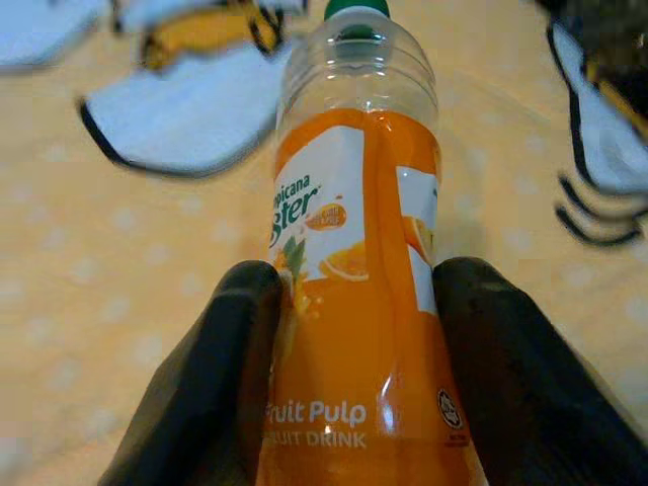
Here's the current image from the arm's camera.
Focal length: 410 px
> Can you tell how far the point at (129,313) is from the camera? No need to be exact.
Estimated at 162 mm.
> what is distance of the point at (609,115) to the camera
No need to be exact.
Roughly 220 mm.
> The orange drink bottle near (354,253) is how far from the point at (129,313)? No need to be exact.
About 110 mm, straight-line.
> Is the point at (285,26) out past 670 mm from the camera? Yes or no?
No
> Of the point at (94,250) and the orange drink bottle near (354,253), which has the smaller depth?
That would be the orange drink bottle near (354,253).
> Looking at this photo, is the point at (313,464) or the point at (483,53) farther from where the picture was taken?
The point at (483,53) is further away.
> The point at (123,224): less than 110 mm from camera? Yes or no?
No
